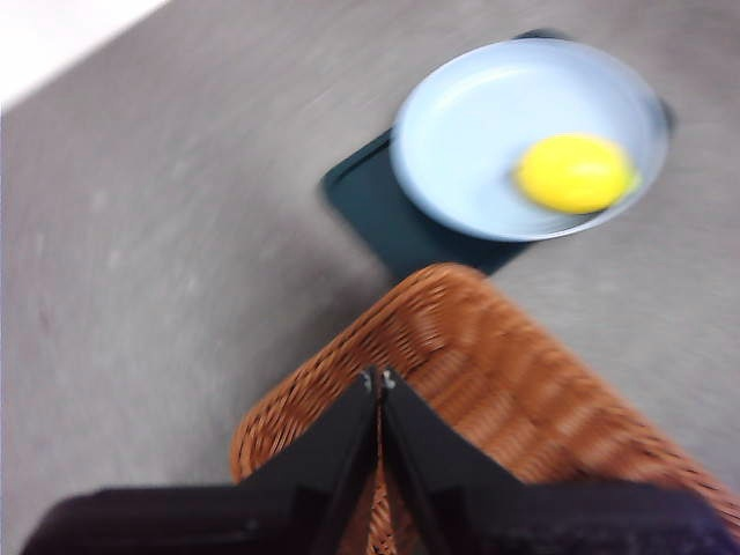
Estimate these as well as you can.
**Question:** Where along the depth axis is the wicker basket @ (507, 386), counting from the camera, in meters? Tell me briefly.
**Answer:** From the viewpoint of this photo, the wicker basket @ (507, 386) is 0.358 meters away.

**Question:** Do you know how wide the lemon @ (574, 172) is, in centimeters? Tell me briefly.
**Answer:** To fit around the lemon @ (574, 172), the fingers should spread 5.7 centimeters.

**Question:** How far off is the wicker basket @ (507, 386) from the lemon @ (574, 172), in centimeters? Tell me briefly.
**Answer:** The estimated distance from the wicker basket @ (507, 386) to the lemon @ (574, 172) is 15.8 centimeters.

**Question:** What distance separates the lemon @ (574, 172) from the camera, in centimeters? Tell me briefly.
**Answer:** The lemon @ (574, 172) lies at roughly 37.4 centimeters from the camera.

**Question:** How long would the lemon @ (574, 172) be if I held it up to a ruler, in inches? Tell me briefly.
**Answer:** The length of the lemon @ (574, 172) is about 3.4 inches.

